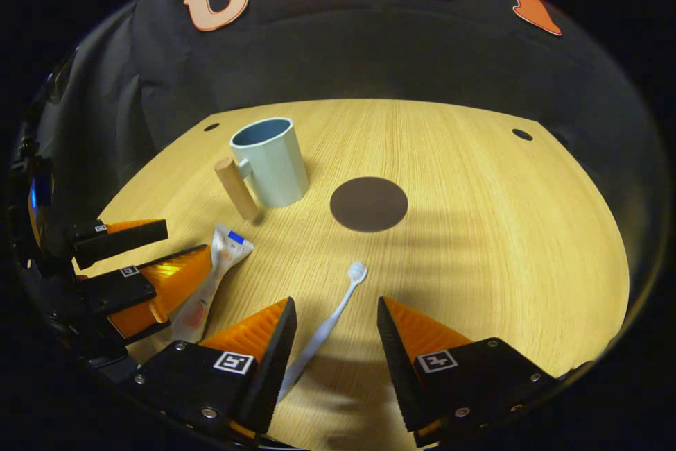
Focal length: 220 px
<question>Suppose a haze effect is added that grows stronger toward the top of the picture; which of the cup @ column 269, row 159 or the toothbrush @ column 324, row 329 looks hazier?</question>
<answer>the cup</answer>
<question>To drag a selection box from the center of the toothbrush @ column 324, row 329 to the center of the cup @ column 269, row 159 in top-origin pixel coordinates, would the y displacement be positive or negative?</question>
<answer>negative</answer>
